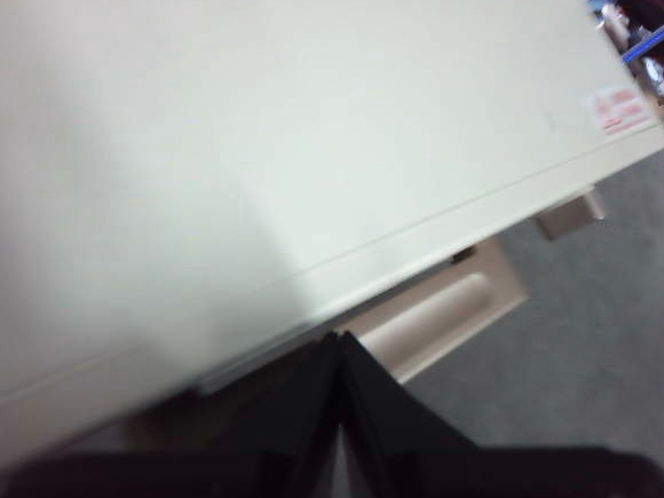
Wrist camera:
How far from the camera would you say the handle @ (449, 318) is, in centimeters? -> ~17.0 cm.
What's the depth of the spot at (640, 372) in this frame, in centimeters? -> ~52.5 cm.
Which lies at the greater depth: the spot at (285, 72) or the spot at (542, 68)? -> The spot at (542, 68).
